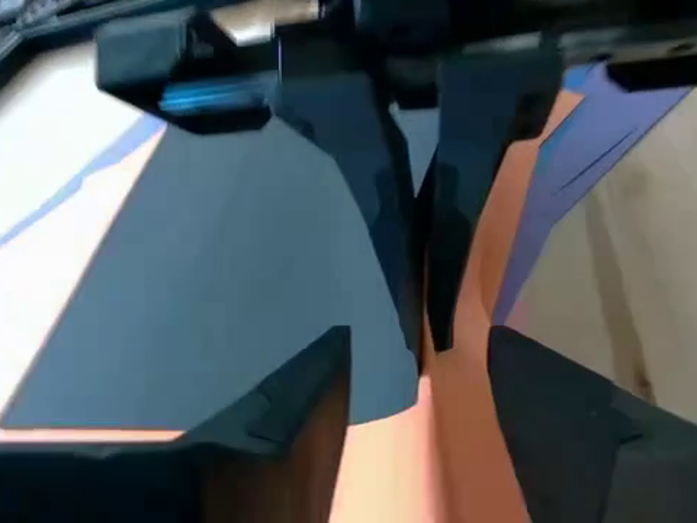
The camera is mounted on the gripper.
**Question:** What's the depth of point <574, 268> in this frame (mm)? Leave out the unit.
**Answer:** 176

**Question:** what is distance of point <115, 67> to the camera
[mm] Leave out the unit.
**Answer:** 135

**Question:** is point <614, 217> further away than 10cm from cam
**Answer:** yes

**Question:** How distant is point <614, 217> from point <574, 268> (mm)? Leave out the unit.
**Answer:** 32

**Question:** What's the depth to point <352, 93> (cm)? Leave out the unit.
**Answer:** 11.9

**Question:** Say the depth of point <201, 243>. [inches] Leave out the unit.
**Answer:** 9.8

